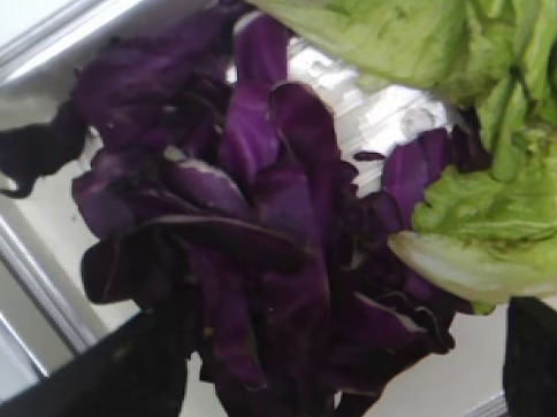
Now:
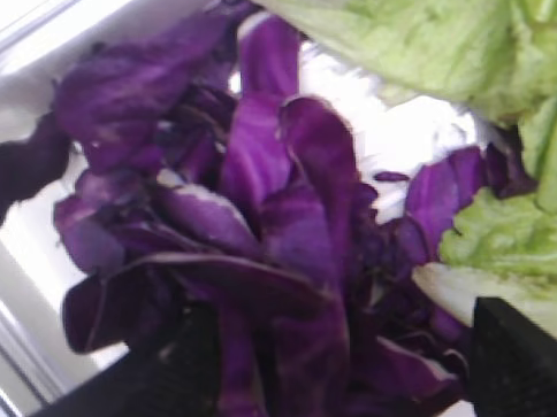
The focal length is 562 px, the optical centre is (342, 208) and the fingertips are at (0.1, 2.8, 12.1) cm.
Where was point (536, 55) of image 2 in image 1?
[486, 45]
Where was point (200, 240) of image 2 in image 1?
[200, 206]
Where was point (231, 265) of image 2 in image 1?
[227, 225]
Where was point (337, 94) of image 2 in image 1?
[320, 83]
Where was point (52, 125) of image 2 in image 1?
[71, 110]
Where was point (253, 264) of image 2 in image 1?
[246, 225]
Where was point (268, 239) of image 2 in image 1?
[259, 205]
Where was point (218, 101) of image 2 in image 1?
[216, 89]
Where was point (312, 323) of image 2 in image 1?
[297, 277]
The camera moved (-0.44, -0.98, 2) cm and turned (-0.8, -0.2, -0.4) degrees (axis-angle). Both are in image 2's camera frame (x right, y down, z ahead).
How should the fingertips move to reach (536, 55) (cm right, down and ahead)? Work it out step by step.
Match in image 1: (486, 45)
Lens distortion: small
Without the rotation = (486, 45) rotated by (0.8, 0.2, 0.4) degrees = (490, 37)
Disparity in x = 490 − 536 = -46 px
Pixels from centre = 490 − 342 = 148 px
Depth = (focal length × move right − pixels from centre × move ahead) ÷ disparity = (562 × (-0.44) − 148 × 2) ÷ (-46) = (-247.28 − 296) ÷ (-46) = -543.28 ÷ (-46) = 11.8 cm
Right of the camera = (x − centre x) × depth ÷ focal length = (536 − 342) × 11.8 ÷ 562 = 4.1 cm
Down from the camera = (y − centre y) × depth ÷ focal length = (55 − 208) × 11.8 ÷ 562 = -3.2 cm
From the fingertips = (right, down, depth) − fingertips = (4.1, -3.2, 11.8) − (0.1, 2.8, 12.1) = (4.0, -6.0, -0.3) cm
Between the fingers? no
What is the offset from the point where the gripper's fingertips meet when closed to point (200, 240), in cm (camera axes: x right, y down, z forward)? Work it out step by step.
Match in image 1: (200, 206)
Lens distortion: small
Without the rotation = (200, 206) rotated by (0.8, 0.2, 0.4) degrees = (202, 197)
Disparity in y = 197 − 240 = -43 px
Pixels from centre = 197 − 208 = -11 px
Depth = (focal length × move down − pixels from centre × move ahead) ÷ disparity = (562 × (-0.98) − (-11) × 2) ÷ (-43) = (-550.76 − (-22)) ÷ (-43) = -528.76 ÷ (-43) = 12.3 cm
Right of the camera = (x − centre x) × depth ÷ focal length = (200 − 342) × 12.3 ÷ 562 = -3.1 cm
Down from the camera = (y − centre y) × depth ÷ focal length = (240 − 208) × 12.3 ÷ 562 = 0.7 cm
From the fingertips = (right, down, depth) − fingertips = (-3.1, 0.7, 12.3) − (0.1, 2.8, 12.1) = (-3.2, -2.1, 0.2) cm
Between the fingers? no
